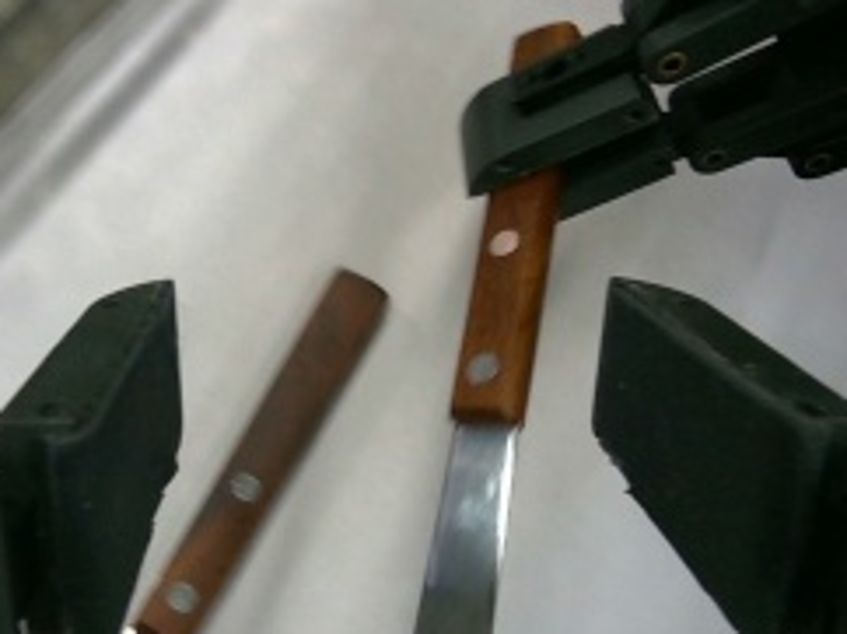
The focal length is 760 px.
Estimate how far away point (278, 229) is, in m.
0.208
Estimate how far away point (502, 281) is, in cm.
15.2
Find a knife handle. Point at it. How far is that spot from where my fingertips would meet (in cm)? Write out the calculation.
Where the fingertips would meet: at (397, 324), depth ≈ 11.2 cm
Knife handle: at (341, 324), depth ≈ 19.0 cm
Ahead = object depth - fingertip depth = 19.0 - 11.2 = 7.8 cm
Right of the fingertips ≈ -0.7 cm
Down from the fingertips ≈ 0.4 cm
Total distance = √(ahead² + right² + down²) = √(7.8² + (-0.7)² + 0.4²) = 7.8 cm
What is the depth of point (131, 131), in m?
0.212
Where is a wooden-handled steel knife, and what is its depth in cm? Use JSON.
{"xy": [505, 302], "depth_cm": 15.0}
